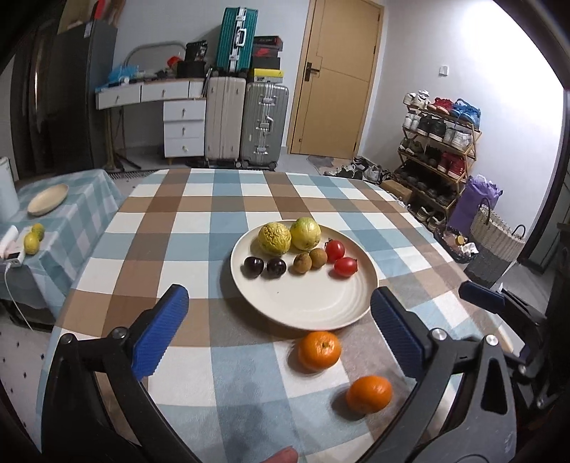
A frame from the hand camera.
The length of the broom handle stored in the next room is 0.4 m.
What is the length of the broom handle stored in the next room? The broom handle is 0.4 m long.
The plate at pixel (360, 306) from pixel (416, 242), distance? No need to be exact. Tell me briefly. Straight line: 35 centimeters.
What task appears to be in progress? Sorting fruit onto a plate.
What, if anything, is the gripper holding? The gripper is not holding anything.
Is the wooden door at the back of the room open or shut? The wooden door is shut.
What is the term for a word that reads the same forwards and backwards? Such a word is called a palindrome.
